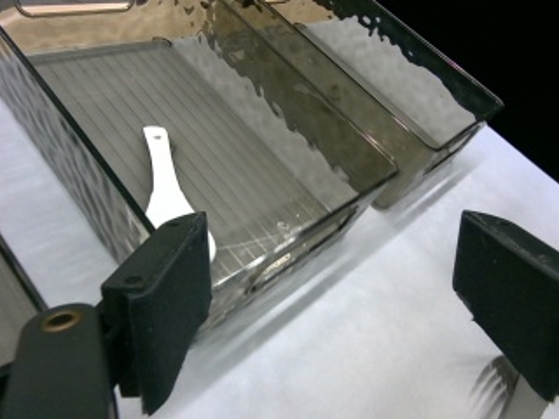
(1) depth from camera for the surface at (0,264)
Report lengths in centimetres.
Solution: Roughly 20.3 centimetres.
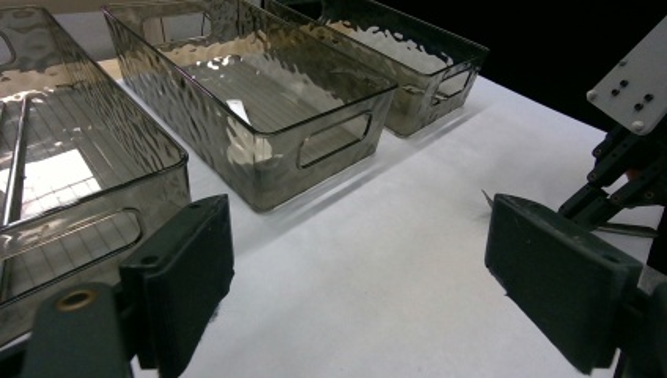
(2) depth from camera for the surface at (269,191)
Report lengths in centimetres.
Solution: Roughly 25.6 centimetres.
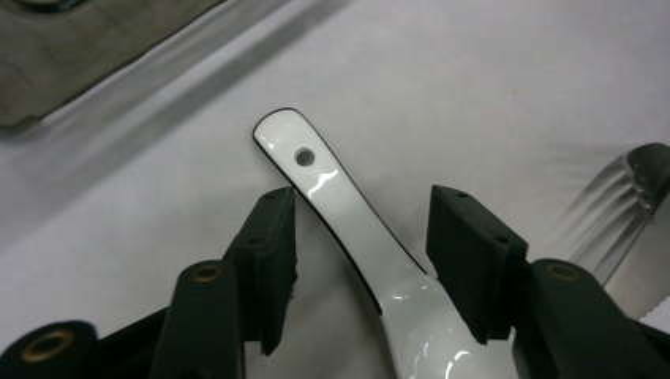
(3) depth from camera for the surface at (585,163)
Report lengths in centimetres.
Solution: Roughly 13.4 centimetres.
